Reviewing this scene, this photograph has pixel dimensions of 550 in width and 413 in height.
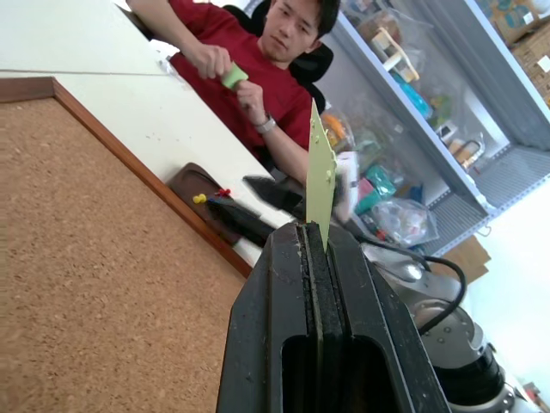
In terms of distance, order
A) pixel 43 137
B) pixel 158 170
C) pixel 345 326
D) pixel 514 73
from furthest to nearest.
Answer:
pixel 514 73 → pixel 158 170 → pixel 43 137 → pixel 345 326

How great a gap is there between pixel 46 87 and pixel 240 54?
0.779m

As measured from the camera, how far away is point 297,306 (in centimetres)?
6.2

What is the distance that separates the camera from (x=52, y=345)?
5.34 inches

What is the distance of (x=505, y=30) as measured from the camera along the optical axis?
46.74 inches

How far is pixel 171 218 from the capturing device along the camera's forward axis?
26.9 centimetres

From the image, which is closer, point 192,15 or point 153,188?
point 153,188

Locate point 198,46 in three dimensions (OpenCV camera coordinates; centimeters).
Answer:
(-18.3, -39.4, 80.9)

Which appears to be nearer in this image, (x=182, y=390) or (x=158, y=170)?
(x=182, y=390)

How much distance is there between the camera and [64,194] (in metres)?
0.190

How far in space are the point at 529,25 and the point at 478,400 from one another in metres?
1.438

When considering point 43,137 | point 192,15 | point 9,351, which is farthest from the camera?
point 192,15

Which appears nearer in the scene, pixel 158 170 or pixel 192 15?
pixel 158 170

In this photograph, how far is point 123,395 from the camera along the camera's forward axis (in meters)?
0.146

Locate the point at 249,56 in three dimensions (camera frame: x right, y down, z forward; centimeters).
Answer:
(-7.1, -43.1, 94.7)

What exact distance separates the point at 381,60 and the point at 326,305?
1.399 m

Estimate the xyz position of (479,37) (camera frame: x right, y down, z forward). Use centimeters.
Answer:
(71.6, -60.2, 116.2)

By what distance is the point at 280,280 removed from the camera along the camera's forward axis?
0.067 meters

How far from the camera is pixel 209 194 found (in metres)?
0.348

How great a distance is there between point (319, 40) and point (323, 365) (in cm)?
107.3

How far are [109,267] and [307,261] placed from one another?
14.9cm

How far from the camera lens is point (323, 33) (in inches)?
36.22
